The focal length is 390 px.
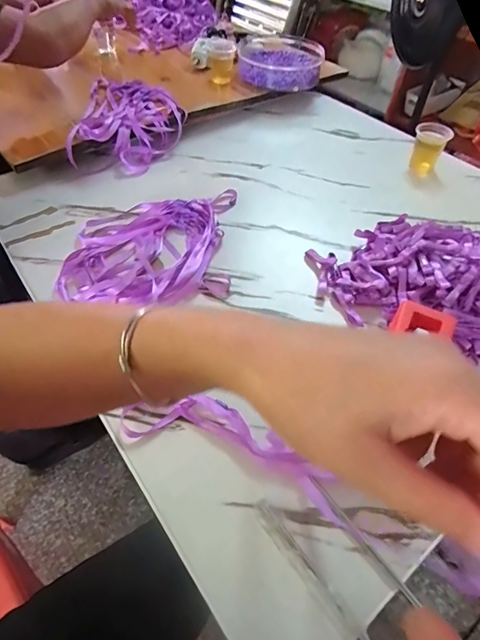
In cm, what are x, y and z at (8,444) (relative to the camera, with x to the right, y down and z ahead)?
(-46.7, 25.0, 78.1)

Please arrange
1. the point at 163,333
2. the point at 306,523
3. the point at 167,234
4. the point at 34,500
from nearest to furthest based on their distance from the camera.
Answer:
the point at 163,333, the point at 306,523, the point at 167,234, the point at 34,500

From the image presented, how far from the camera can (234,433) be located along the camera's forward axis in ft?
1.260

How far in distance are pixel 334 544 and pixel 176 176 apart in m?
0.618

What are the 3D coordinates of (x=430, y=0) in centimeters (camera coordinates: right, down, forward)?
(52.8, -88.3, 107.3)

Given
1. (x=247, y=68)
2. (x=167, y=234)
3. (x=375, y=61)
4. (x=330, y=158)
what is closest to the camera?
(x=167, y=234)

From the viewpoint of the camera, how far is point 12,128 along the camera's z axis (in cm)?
107.4

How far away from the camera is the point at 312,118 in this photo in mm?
889

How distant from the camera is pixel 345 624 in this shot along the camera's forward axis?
0.944 feet

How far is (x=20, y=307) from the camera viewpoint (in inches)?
8.66

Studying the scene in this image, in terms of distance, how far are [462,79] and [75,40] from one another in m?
1.643

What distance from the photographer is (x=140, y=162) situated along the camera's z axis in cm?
73.5

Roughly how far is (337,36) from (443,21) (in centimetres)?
114.8

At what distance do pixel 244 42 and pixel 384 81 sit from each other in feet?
4.221

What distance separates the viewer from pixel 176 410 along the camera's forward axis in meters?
0.399

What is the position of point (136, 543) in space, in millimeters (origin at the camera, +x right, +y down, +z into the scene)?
(-132, 287, 497)

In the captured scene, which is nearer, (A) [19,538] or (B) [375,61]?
(A) [19,538]

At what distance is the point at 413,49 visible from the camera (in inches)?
45.17

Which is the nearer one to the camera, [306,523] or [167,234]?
[306,523]

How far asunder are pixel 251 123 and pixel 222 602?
86.0 centimetres

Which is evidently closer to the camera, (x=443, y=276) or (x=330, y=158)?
(x=443, y=276)

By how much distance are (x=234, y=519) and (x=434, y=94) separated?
73.88 inches

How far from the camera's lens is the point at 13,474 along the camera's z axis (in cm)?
106.3
